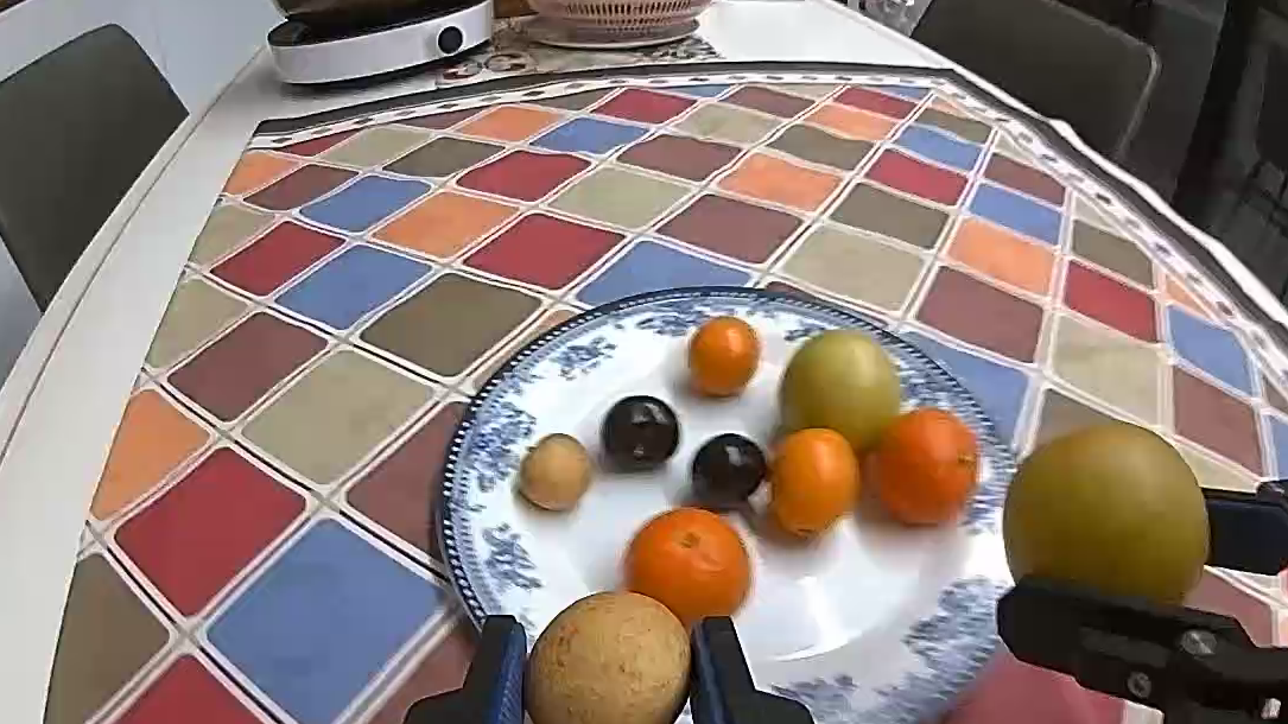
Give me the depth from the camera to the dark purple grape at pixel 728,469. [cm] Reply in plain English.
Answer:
The depth of the dark purple grape at pixel 728,469 is 24.4cm.
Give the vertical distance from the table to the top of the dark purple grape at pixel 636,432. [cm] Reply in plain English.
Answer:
Measured up from the table, the highest point of the dark purple grape at pixel 636,432 is at 2.6cm.
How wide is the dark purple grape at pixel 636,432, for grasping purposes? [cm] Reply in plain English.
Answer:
Measured across, the dark purple grape at pixel 636,432 comes to 2.8cm.
